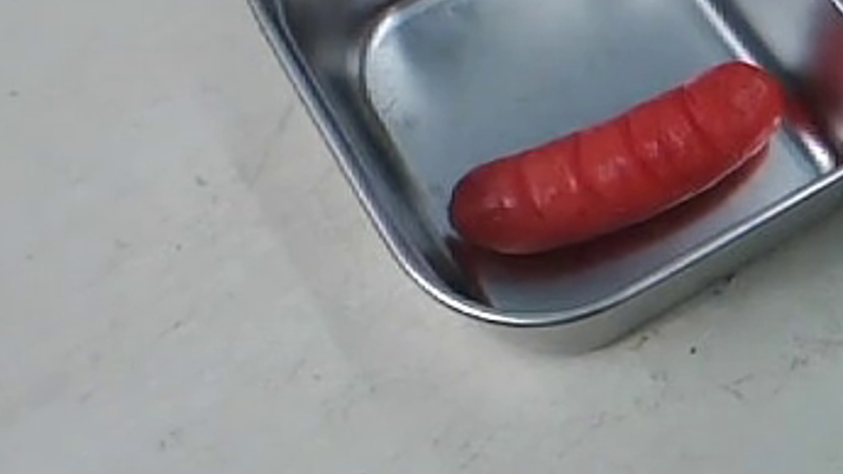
Query: Quick check: width of the sausage at pixel (575, 189)? (Unit: m)
Result: 0.029 metres
Query: In the real world, how long is the sausage at pixel (575, 189)?
A. 0.196 metres
B. 0.095 metres
Result: B.
Query: Depth reading at the sausage at pixel (575, 189)?
A. 0.651 metres
B. 0.312 metres
C. 0.072 metres
D. 0.150 metres
Result: B.
